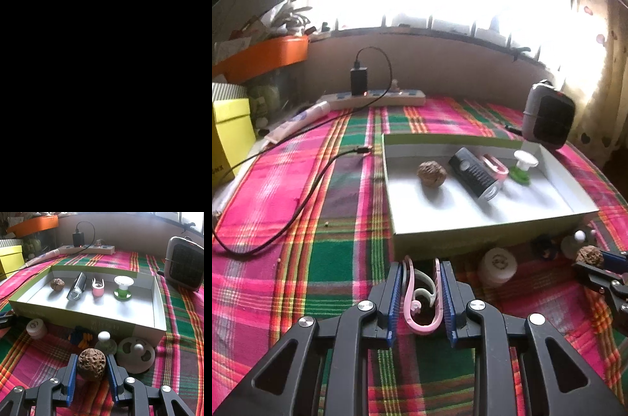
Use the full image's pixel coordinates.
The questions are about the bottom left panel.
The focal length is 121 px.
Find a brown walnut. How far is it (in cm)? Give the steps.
Pixel: (91, 366)
Edge pixels: (88, 380), (95, 348)
Apparent span = √((95 − 88)² + (380 − 348)²) = 33 px
Actual span ≈ 3.0 cm
Depth = focal length × actual span ÷ apparent span = 121 × 3.0 ÷ 33 = 11.0 cm
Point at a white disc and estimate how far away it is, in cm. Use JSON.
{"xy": [138, 351], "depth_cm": 11.8}
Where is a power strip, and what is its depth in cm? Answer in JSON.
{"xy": [88, 250], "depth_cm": 41.9}
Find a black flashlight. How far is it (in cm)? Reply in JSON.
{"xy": [78, 287], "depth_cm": 19.6}
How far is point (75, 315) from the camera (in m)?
0.143
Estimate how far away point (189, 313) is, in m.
0.181
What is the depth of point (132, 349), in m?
0.122
